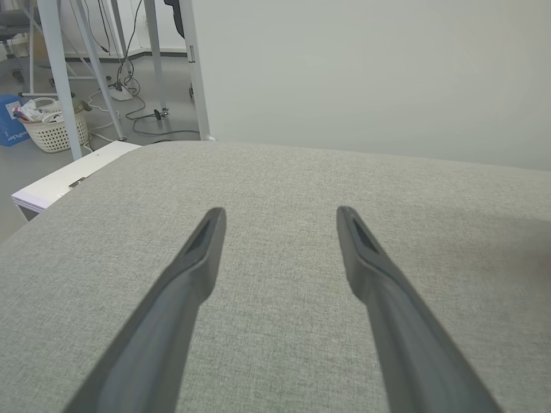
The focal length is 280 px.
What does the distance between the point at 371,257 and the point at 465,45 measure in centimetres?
58.3

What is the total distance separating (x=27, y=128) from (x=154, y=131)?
19.94 inches

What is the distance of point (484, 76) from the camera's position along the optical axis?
1.632 ft

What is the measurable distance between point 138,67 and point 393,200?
265.9 cm

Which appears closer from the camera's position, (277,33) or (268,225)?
(268,225)

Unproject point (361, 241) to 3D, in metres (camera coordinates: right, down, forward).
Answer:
(0.026, 0.011, 0.086)

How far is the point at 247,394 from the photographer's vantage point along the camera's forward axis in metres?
0.16

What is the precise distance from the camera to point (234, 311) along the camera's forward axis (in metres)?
0.20

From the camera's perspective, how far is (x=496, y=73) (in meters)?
0.49

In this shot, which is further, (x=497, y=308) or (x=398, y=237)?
(x=398, y=237)

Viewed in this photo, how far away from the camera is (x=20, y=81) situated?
1934 mm

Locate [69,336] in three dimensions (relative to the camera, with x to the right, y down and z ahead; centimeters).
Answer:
(-14.1, 9.0, 18.8)

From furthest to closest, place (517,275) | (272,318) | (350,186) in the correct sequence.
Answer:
1. (350,186)
2. (517,275)
3. (272,318)

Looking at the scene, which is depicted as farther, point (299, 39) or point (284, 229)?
point (299, 39)

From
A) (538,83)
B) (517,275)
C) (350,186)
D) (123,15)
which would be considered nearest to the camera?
(517,275)

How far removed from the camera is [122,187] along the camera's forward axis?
1.101 ft

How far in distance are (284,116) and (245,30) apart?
191mm

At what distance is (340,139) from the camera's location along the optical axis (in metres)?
0.64

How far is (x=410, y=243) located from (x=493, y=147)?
486mm

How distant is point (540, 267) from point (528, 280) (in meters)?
0.02

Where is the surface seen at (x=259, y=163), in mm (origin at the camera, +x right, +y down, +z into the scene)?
(-21, -58, 370)

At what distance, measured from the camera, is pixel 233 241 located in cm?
25.2

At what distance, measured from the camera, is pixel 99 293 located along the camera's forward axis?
0.703ft
